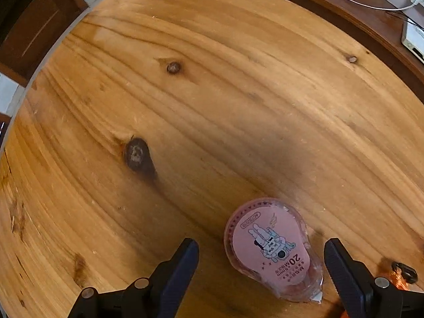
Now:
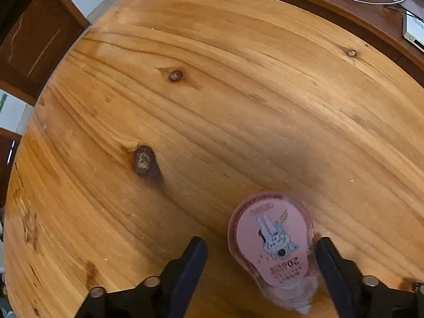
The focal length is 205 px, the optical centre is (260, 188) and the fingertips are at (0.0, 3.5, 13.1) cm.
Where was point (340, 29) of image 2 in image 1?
[341, 32]
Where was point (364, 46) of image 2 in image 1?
[365, 53]
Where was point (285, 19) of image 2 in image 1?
[287, 18]
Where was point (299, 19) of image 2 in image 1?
[301, 19]
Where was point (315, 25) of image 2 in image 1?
[317, 27]
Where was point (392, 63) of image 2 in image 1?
[391, 72]
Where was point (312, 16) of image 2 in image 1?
[314, 16]
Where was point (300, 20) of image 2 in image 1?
[302, 21]
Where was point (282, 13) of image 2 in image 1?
[285, 11]
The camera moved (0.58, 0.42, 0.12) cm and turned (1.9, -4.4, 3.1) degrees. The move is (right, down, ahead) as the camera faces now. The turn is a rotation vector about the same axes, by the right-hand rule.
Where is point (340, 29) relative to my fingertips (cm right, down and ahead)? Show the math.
Match in image 1: (341, 32)
Lens distortion: too large to triangulate
Depth by eye ≈ 13.7 cm
Right of the camera ≈ 7.5 cm
Down from the camera ≈ -14.7 cm
Offset = (right, down, depth) − fingertips = (7.5, -14.7, 13.7) − (0.0, 3.5, 13.1) = (7.5, -18.2, 0.6) cm
Between the fingers? no
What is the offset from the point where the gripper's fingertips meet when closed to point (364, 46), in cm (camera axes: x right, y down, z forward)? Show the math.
Match in image 1: (365, 53)
Lens distortion: too large to triangulate
Depth by eye ≈ 13.6 cm
Right of the camera ≈ 9.5 cm
Down from the camera ≈ -13.0 cm
Offset = (right, down, depth) − fingertips = (9.5, -13.0, 13.6) − (0.0, 3.5, 13.1) = (9.5, -16.5, 0.5) cm
Between the fingers? no
